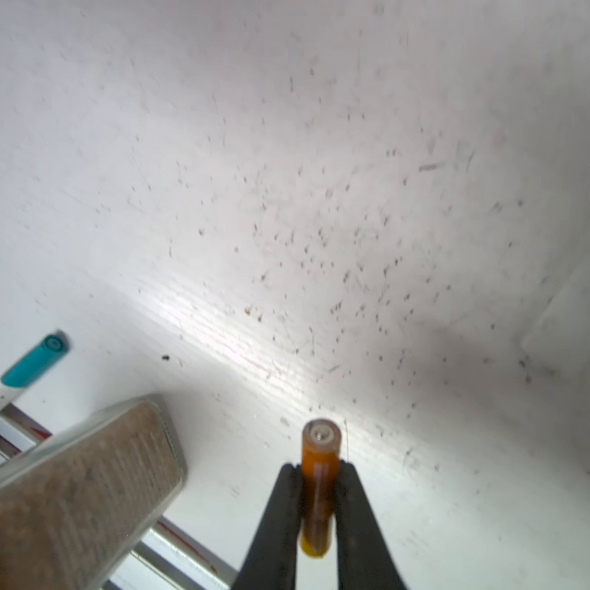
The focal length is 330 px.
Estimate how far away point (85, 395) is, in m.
0.175
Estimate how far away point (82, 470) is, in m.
0.120
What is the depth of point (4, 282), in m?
0.179
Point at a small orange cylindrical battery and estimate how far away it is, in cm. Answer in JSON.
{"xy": [321, 431], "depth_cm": 8.7}
